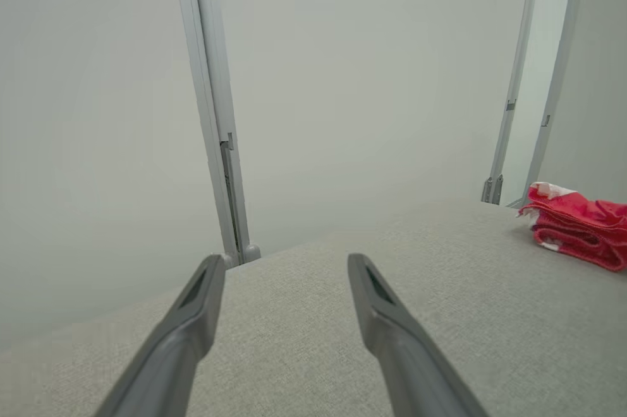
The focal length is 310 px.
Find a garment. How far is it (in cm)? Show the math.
Position in the image: (598, 233)
Opposite edges: (598, 266), (619, 204)
Apparent size = sqrt((619 - 598)**2 + (266 - 204)**2) = 65 px
True size ~ 7.7 cm
Distance = focal length * true size / apparent size = 310 * 7.7 / 65 = 36.7 cm
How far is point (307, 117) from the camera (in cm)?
69.7
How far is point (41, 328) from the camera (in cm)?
55.6
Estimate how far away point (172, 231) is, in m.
0.63
